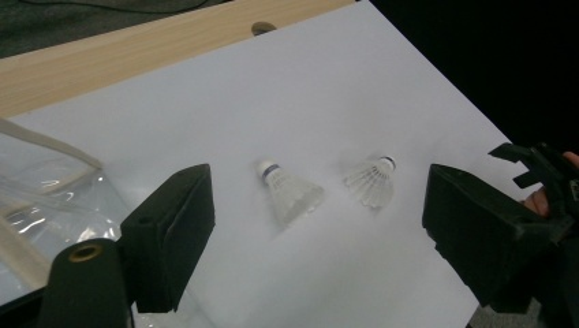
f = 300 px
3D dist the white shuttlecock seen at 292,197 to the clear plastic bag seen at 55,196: 9.3 inches
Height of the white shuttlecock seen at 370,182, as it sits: 0.8 inches
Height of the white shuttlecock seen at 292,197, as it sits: 2.2 inches
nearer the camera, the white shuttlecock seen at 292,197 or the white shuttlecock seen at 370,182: the white shuttlecock seen at 292,197
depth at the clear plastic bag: 11.5 inches
